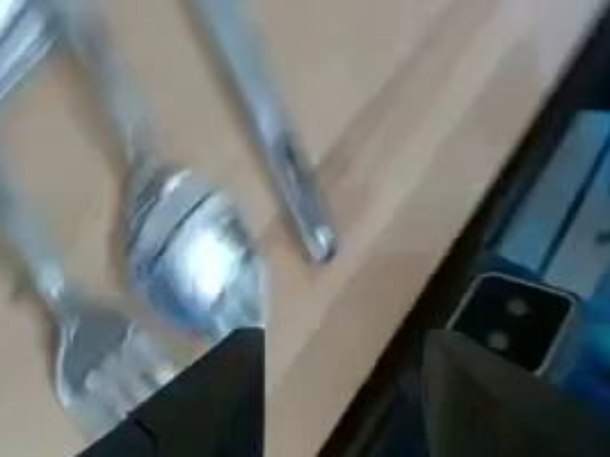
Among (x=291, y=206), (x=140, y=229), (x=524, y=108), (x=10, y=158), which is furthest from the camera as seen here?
(x=524, y=108)

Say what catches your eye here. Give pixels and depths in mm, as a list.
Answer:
- fork [101,355]: 190 mm

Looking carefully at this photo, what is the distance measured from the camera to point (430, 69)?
28.7 centimetres

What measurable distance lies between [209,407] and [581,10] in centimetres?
36.7

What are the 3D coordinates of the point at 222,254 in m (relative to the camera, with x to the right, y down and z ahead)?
(-0.023, 0.007, 0.205)

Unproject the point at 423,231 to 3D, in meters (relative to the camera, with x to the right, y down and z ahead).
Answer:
(0.048, 0.001, 0.305)

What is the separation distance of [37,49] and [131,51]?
0.026 meters

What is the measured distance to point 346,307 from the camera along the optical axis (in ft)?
0.896

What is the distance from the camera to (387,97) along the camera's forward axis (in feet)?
0.882

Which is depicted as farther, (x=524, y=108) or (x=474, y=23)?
(x=524, y=108)

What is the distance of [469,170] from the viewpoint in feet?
1.069

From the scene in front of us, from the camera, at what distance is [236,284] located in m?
0.214

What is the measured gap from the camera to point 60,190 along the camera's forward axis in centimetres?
17.3

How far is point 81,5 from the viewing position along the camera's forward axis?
168mm

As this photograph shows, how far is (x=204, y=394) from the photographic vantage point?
82 mm

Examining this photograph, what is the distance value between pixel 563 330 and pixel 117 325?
0.174 metres

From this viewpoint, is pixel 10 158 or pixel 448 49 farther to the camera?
pixel 448 49

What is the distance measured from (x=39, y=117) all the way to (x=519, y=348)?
0.646 feet
